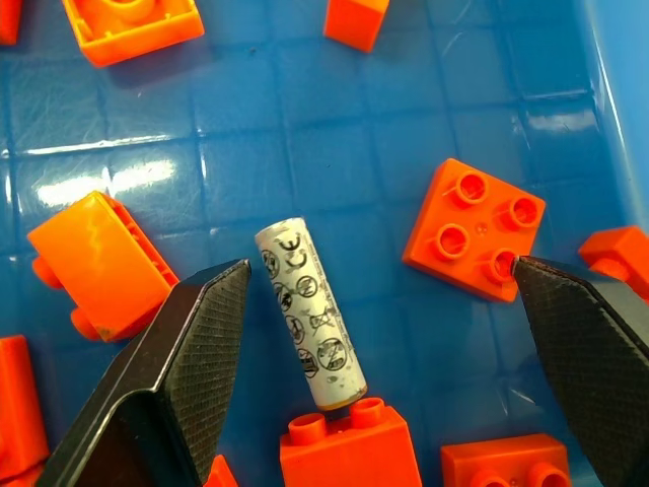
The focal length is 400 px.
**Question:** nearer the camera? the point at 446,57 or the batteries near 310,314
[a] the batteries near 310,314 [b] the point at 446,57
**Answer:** a

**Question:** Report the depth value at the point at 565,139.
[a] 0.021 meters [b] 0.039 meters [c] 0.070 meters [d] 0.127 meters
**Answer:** d

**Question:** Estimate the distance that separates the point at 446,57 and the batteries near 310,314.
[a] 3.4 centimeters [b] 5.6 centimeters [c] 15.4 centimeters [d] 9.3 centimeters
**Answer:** d

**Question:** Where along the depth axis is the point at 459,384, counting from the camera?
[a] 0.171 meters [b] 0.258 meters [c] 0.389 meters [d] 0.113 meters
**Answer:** d

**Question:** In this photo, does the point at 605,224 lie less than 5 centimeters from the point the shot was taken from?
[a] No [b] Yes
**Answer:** a

